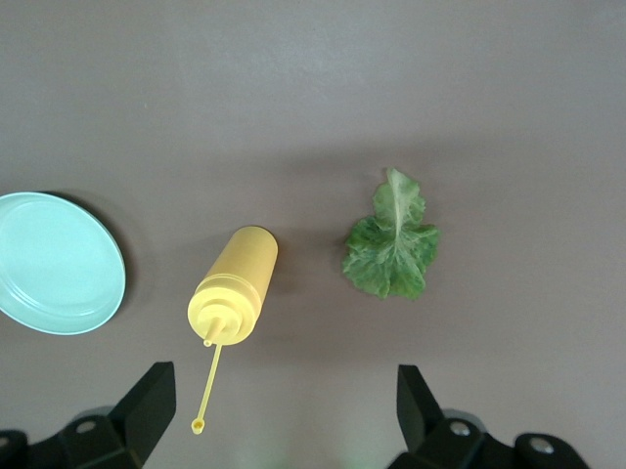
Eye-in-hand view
1. In a horizontally mirrored copy of this shot, the leaf sits on which side of the bottle at [235, 283], right or left?
left
2. To grab the leaf from the side while staying clear of the bottle at [235, 283], approach from its left or right side, camera's view?
right
